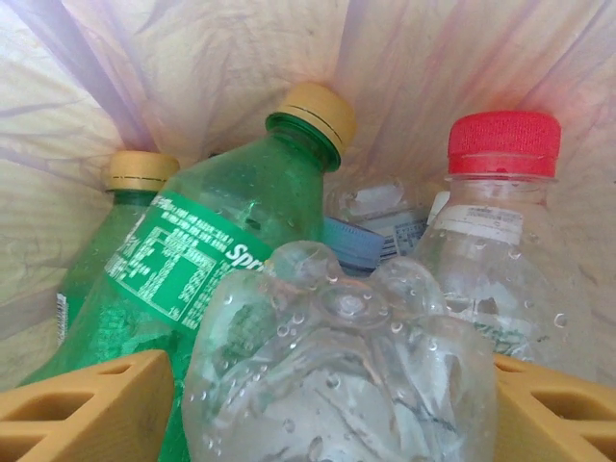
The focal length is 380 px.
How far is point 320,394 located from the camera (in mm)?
62

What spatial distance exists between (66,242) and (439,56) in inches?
6.14

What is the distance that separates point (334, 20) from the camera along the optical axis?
98mm

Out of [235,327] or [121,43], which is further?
[121,43]

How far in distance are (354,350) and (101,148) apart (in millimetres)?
133

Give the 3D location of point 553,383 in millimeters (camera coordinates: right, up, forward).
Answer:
(47, -29, 72)

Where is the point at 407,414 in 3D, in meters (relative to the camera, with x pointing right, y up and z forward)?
(0.016, -0.030, 0.061)

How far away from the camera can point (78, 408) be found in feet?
0.236

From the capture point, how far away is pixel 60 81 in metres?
0.111

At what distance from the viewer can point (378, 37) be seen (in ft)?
0.339

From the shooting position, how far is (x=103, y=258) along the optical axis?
0.147 m

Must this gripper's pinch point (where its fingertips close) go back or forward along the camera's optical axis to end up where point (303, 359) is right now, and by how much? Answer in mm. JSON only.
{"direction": "back", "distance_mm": 29}

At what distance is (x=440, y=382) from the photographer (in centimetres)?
6.3

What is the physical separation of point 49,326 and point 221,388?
0.128 metres

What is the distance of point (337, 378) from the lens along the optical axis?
62 mm

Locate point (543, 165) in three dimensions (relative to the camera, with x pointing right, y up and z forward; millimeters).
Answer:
(72, 20, 115)

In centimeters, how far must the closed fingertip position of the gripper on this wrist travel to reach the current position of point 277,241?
3.5

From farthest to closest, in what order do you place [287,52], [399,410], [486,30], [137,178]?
[137,178]
[287,52]
[486,30]
[399,410]

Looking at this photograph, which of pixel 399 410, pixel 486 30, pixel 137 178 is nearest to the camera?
pixel 399 410

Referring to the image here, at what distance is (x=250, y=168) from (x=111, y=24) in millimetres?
52

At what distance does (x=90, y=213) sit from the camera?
16.2cm

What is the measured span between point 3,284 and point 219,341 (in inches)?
4.51

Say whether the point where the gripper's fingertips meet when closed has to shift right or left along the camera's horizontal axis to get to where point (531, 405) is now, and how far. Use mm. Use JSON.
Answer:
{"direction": "right", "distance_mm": 38}

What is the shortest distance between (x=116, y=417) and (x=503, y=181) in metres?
0.120

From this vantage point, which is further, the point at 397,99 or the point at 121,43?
the point at 397,99

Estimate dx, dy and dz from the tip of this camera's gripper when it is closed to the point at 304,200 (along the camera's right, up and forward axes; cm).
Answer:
(-0.2, 4.4, 2.9)
